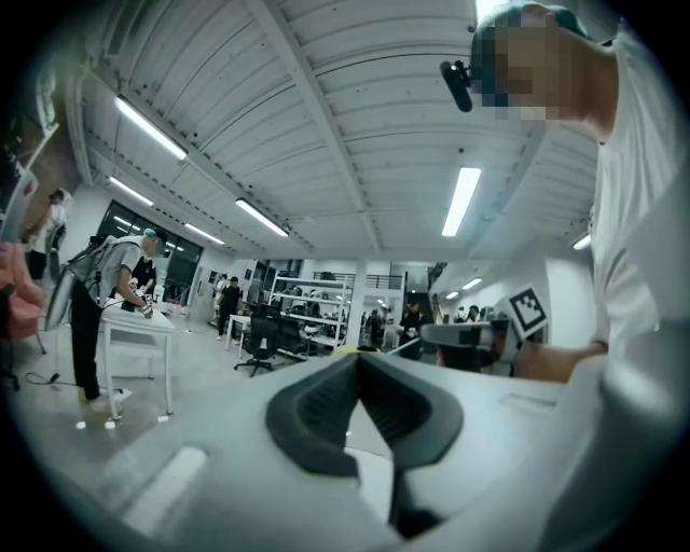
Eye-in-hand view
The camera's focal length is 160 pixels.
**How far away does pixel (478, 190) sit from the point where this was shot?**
1.78 meters.

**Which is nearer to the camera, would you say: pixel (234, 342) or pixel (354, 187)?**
Pixel (354, 187).

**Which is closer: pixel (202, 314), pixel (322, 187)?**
Pixel (322, 187).

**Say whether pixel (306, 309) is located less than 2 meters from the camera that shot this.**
No.

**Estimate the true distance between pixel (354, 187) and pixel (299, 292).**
2.86 meters.

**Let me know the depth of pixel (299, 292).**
3.93 meters.

